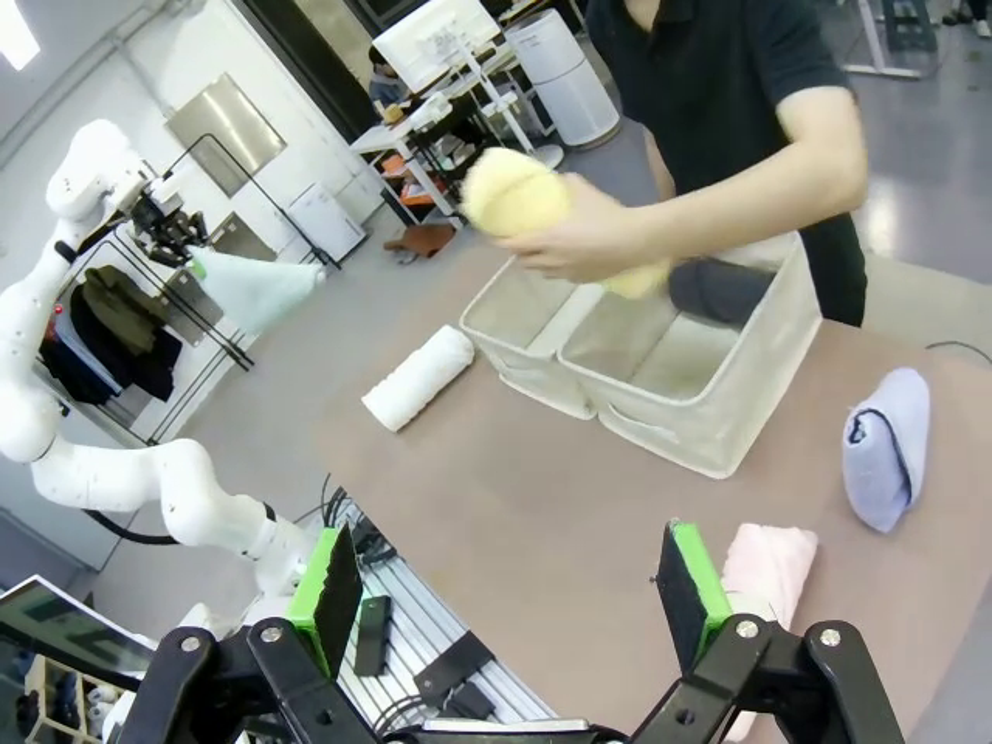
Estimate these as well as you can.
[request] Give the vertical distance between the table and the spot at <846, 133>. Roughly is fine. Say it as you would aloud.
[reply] two hundred sixty-four millimetres
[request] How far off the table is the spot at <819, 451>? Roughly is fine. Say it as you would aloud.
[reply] zero millimetres
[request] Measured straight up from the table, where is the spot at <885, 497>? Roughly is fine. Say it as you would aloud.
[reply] seventy-one millimetres
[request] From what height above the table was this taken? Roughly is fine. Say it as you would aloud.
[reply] five hundred eighty-three millimetres
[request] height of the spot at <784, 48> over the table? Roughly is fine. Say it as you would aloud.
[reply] three hundred forty-one millimetres
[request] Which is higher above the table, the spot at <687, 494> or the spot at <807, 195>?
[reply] the spot at <807, 195>
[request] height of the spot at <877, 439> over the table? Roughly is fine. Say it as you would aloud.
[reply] one hundred sixty-six millimetres
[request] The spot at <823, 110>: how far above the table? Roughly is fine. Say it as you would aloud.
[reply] two hundred eighty-eight millimetres
